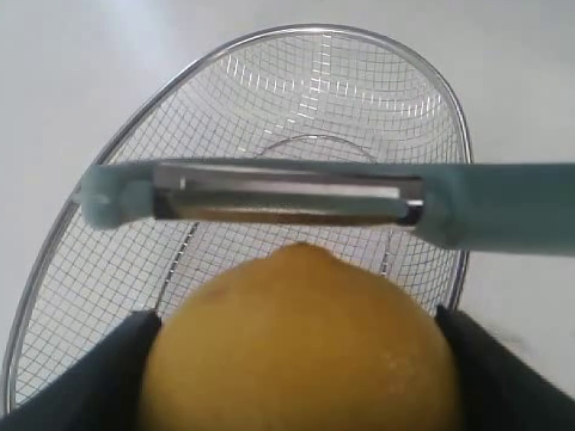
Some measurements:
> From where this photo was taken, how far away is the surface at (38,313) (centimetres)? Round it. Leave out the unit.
31
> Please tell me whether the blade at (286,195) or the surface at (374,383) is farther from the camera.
blade at (286,195)
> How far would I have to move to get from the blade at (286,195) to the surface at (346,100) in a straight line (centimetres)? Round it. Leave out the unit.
26
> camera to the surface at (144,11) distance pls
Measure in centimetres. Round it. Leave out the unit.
50
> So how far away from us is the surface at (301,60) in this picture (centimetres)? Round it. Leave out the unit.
37
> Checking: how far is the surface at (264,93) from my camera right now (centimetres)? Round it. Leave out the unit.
39
